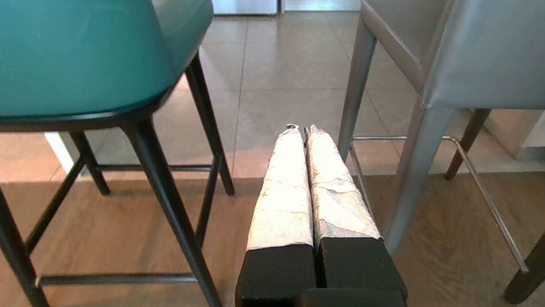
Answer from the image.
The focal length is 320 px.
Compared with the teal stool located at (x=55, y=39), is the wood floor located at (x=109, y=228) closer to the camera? Nope
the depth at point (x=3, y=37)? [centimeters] 28.7 cm, roughly.
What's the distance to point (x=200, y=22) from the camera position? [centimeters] About 52.9 cm from the camera.
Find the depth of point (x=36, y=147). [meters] Point (x=36, y=147) sits about 1.177 m away.
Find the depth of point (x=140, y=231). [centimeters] 87.7 cm, roughly.
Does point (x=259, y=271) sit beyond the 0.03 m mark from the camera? Yep
